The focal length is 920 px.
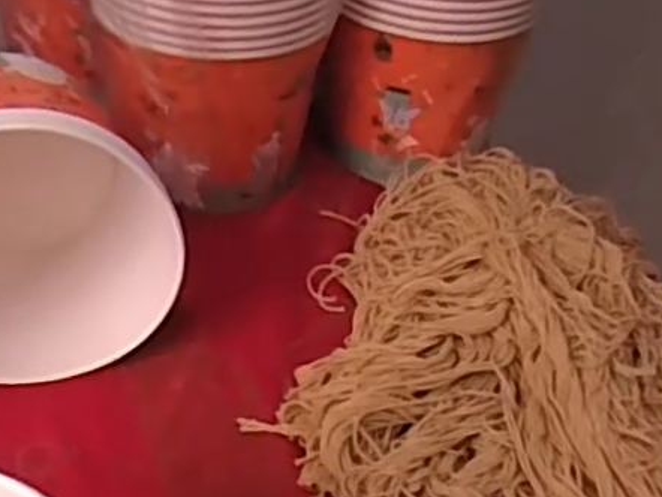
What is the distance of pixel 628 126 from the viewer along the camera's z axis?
2.049 meters

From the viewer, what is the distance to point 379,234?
614mm

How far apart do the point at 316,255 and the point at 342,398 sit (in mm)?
167

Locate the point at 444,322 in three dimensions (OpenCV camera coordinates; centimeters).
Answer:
(6.7, 4.5, 54.2)

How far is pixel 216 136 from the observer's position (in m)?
0.639

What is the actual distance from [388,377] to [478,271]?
91 mm

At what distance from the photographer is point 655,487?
0.481 m

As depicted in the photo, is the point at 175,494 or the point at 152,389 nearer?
the point at 175,494

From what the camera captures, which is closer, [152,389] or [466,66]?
[152,389]

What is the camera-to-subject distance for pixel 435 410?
50.9cm

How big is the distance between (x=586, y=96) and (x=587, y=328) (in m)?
1.720

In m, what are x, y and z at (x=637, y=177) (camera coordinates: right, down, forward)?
(0.658, -0.147, 2.017)

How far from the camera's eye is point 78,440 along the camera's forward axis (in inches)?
19.82

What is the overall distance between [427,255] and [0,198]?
276 mm

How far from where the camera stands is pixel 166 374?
551 mm

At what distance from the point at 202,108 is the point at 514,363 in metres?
0.267

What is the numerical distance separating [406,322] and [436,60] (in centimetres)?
23.4

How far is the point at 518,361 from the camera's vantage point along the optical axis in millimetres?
528

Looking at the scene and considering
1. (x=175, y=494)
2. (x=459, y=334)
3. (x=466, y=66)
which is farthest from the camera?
(x=466, y=66)

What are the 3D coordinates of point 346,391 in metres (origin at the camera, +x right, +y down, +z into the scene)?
(0.009, 0.082, 0.518)

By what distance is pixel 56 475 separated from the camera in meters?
0.478

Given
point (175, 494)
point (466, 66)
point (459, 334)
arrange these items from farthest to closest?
point (466, 66)
point (459, 334)
point (175, 494)

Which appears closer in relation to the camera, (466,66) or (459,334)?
(459,334)
